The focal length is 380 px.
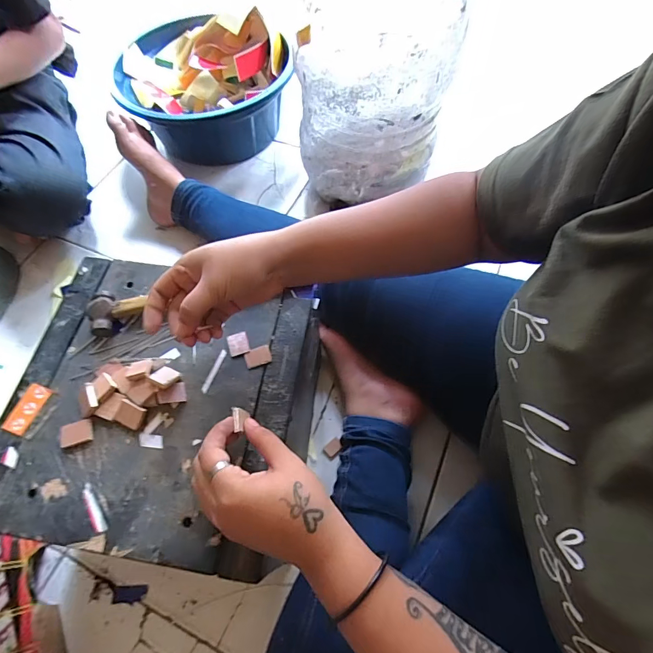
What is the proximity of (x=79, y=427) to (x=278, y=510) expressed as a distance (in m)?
0.214

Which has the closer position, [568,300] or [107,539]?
[568,300]

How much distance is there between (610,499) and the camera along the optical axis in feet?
0.620

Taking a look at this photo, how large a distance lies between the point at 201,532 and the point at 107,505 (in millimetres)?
87

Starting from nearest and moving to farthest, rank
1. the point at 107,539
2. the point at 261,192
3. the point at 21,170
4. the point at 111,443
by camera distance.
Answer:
the point at 107,539 < the point at 111,443 < the point at 21,170 < the point at 261,192

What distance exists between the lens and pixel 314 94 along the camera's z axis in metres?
0.543

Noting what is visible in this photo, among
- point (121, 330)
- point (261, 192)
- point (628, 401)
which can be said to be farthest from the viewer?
point (261, 192)

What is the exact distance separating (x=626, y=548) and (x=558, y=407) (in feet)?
0.232

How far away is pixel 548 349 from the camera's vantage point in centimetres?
22.7

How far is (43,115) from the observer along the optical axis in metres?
0.677

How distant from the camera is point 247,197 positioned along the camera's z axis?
772mm

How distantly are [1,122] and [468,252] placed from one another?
78.7cm

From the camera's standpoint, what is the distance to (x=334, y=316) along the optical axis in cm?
53.8

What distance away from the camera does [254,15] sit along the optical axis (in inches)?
30.85

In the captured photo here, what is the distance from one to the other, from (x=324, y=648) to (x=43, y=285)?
705 mm

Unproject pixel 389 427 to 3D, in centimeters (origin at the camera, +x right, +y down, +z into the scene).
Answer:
(8.0, 12.8, 48.3)

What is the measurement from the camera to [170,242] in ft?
2.408

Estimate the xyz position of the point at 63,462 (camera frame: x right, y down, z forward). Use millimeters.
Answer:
(-233, 120, 337)

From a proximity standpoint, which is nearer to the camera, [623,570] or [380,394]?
[623,570]

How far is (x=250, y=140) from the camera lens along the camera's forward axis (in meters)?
0.769

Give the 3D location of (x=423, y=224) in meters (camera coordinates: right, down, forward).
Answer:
(0.085, -0.090, 0.335)

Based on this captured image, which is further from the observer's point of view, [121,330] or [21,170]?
[21,170]

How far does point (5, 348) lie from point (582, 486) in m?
0.785
